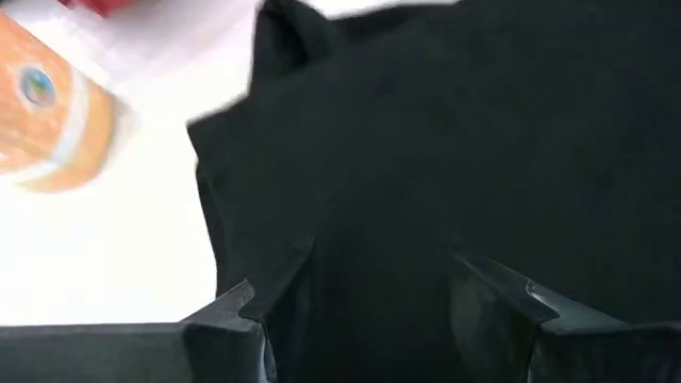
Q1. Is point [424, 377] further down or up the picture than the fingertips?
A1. down

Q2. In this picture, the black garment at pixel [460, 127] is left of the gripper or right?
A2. right

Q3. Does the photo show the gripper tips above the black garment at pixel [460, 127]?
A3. no

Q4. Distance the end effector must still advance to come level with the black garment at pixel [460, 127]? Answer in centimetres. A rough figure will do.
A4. 10

